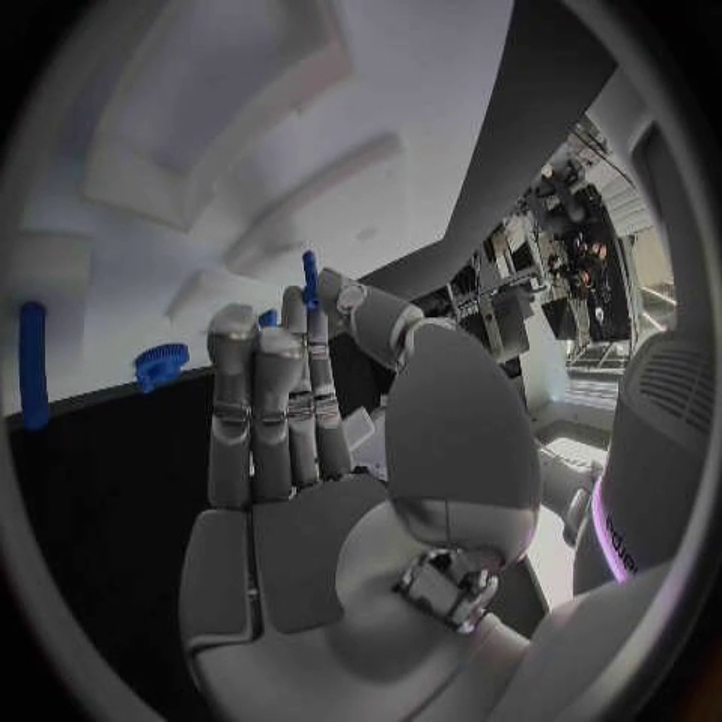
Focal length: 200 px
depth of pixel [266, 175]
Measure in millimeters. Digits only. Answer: 65
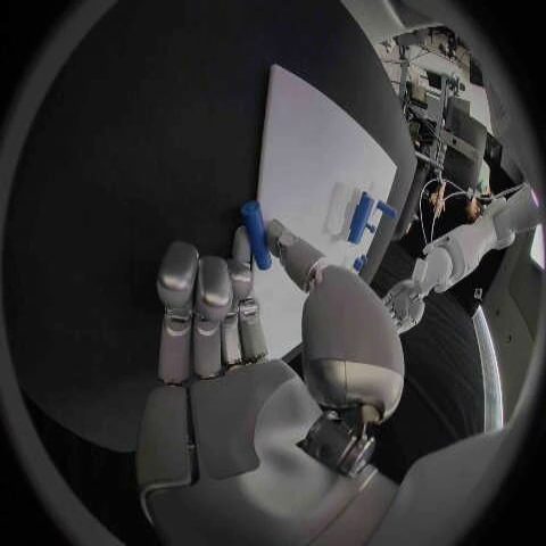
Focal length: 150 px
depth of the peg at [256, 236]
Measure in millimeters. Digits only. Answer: 122
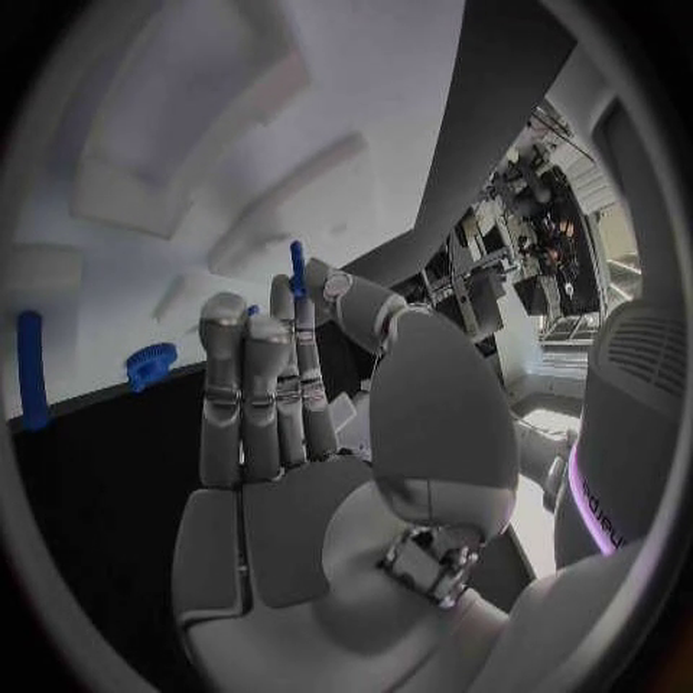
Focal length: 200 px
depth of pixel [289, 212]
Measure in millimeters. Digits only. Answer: 99
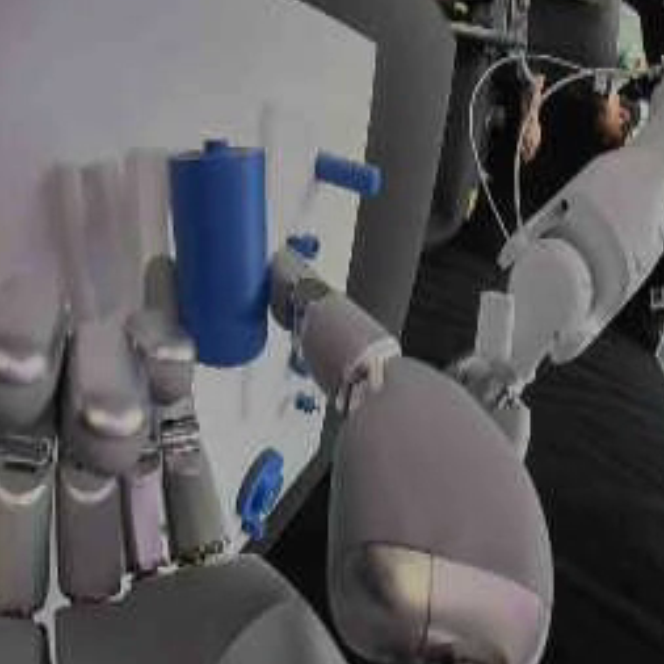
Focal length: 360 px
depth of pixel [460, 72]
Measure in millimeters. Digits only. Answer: 1158
